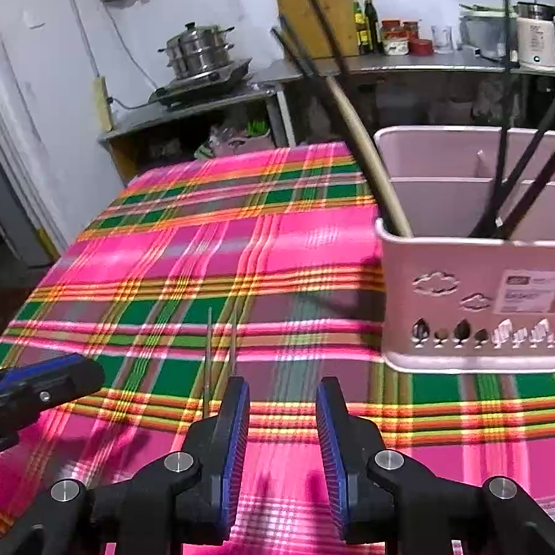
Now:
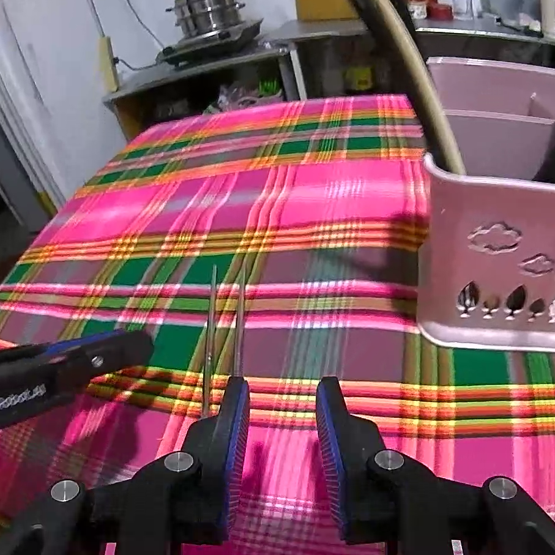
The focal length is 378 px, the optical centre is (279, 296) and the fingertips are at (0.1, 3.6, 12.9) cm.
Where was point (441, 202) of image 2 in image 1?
[389, 257]
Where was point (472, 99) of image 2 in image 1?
[421, 163]
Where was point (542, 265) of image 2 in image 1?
[479, 302]
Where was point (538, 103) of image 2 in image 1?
[483, 159]
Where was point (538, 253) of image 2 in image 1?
[474, 293]
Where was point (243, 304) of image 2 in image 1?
[235, 341]
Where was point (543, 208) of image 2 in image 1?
[474, 258]
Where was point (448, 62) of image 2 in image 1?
[400, 130]
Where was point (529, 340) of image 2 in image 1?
[478, 364]
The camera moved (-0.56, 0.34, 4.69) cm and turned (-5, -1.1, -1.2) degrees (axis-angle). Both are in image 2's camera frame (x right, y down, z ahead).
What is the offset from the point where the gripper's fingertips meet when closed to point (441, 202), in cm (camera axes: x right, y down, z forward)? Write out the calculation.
In image 1: (389, 257)
Lens distortion: too large to triangulate
Depth by eye ≈ 14.8 cm
Right of the camera ≈ 6.9 cm
Down from the camera ≈ -4.0 cm
Offset = (right, down, depth) − fingertips = (6.9, -4.0, 14.8) − (0.1, 3.6, 12.9) = (6.8, -7.6, 1.9) cm
Between the fingers? no
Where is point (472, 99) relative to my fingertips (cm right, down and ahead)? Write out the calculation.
In image 1: (421, 163)
Lens distortion: too large to triangulate
Depth by eye ≈ 18.0 cm
Right of the camera ≈ 11.4 cm
Down from the camera ≈ -11.7 cm
Offset = (right, down, depth) − fingertips = (11.4, -11.7, 18.0) − (0.1, 3.6, 12.9) = (11.3, -15.3, 5.1) cm
Between the fingers? no
